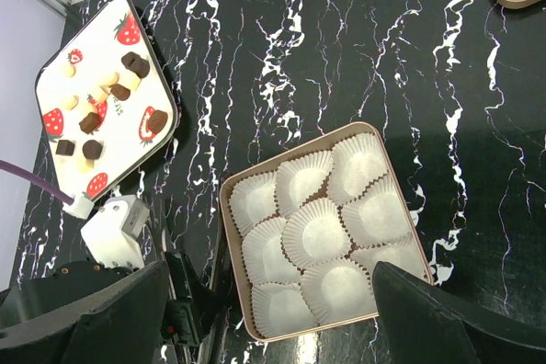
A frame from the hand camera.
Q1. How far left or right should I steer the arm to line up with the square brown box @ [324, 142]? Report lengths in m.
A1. 0.056 metres to the right.

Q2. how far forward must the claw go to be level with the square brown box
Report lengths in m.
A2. 0.233 metres.

